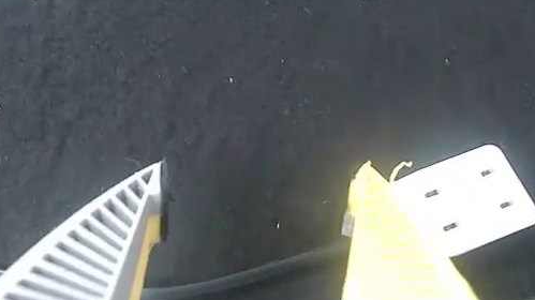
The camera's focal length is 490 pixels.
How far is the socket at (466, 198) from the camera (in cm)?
16.0
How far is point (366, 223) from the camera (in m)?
0.095
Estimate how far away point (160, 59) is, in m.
0.206
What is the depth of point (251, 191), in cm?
18.4
